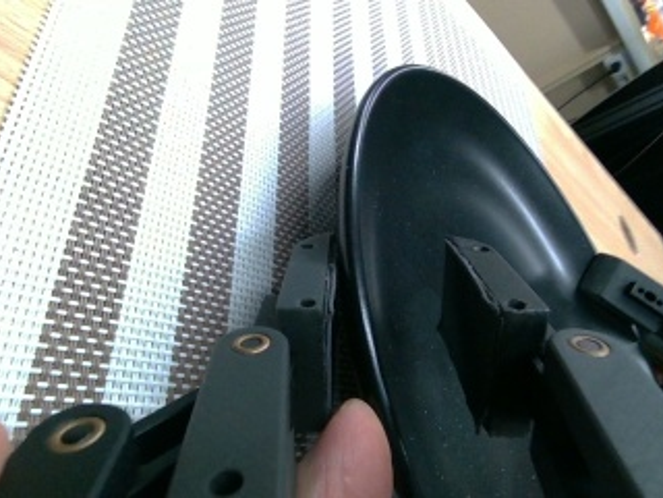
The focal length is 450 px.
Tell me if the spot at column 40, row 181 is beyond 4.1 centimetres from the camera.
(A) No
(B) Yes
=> (B) Yes
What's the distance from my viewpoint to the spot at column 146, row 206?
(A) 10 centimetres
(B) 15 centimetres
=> (A) 10 centimetres
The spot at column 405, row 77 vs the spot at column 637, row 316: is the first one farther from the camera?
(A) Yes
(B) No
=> (B) No
